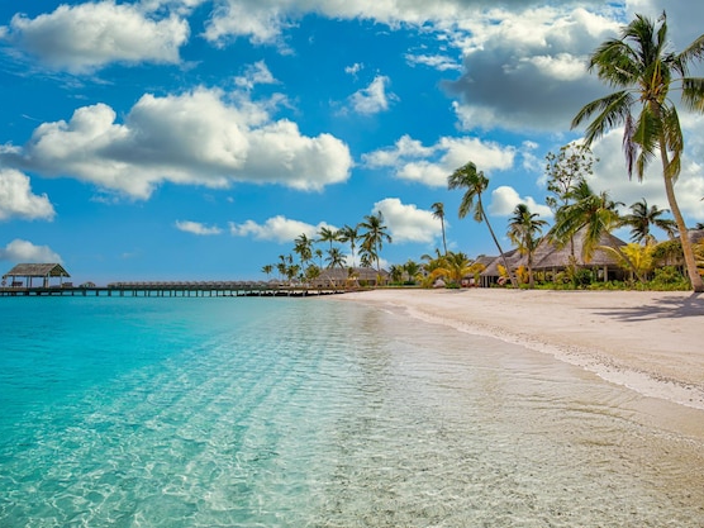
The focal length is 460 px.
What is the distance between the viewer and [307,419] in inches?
199

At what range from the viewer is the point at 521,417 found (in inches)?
187

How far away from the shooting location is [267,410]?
216 inches

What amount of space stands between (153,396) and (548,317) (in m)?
12.0

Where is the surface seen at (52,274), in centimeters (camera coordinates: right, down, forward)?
(-4133, 142, 6274)

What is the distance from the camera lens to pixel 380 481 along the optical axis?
132 inches

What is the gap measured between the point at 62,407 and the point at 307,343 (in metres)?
6.20

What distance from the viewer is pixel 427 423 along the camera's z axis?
184 inches

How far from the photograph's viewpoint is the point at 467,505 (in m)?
2.92

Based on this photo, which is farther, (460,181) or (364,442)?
(460,181)

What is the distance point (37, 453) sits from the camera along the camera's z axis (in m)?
4.29

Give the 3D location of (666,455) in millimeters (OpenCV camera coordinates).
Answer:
(2477, 1507, 3622)

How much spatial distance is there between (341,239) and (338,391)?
63957 millimetres

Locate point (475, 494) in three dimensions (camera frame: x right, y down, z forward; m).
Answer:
(0.83, 1.54, 3.07)

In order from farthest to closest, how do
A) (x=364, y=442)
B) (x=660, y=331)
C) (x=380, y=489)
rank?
1. (x=660, y=331)
2. (x=364, y=442)
3. (x=380, y=489)

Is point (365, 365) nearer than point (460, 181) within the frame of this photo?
Yes

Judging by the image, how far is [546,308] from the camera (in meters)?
16.9

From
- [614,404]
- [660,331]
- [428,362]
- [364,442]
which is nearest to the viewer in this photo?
[364,442]

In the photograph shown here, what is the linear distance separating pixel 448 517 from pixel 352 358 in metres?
6.31

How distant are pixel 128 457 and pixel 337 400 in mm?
2505

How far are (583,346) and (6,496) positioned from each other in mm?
9115

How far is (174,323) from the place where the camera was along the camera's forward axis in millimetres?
20711

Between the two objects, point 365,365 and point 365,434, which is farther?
point 365,365
